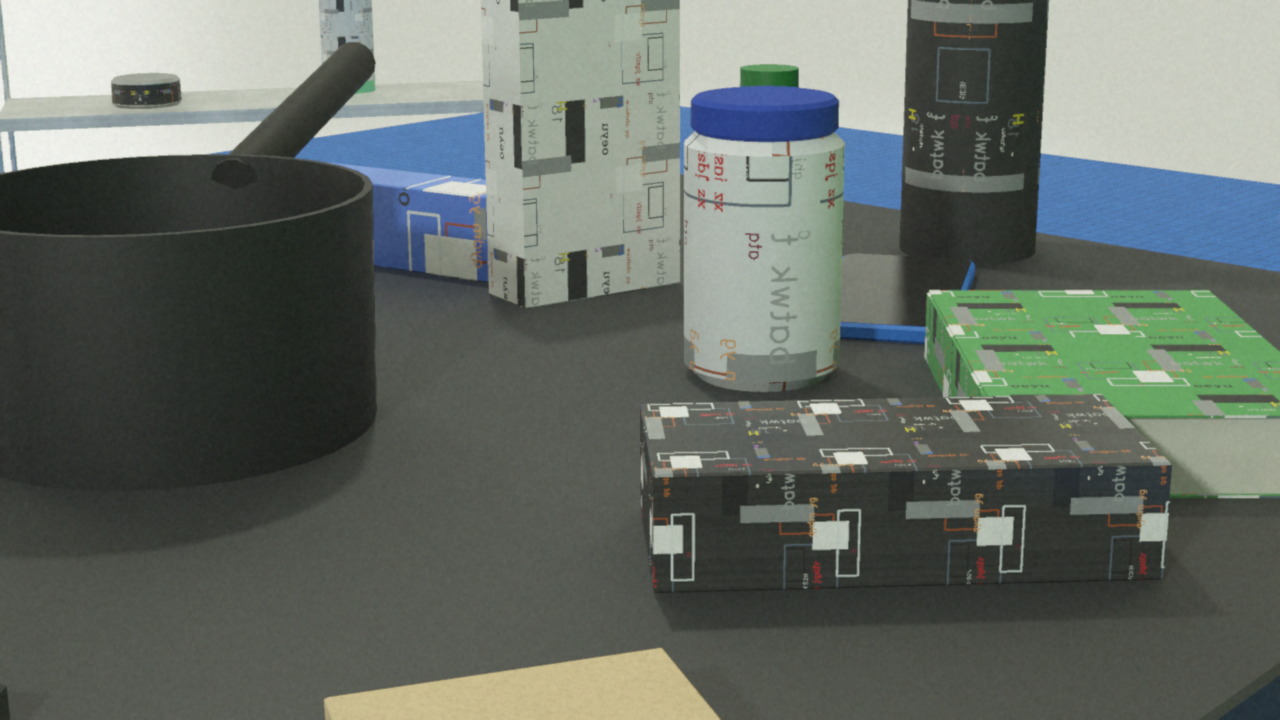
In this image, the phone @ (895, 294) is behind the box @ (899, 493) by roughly 34.0 centimeters.
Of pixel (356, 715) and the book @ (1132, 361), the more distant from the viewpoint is the book @ (1132, 361).
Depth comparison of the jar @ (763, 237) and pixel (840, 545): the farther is the jar @ (763, 237).
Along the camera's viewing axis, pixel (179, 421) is 67.4 centimeters out.
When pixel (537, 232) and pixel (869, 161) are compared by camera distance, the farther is pixel (869, 161).
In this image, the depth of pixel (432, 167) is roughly 549.7 centimeters.
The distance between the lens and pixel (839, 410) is 63.6 centimeters.
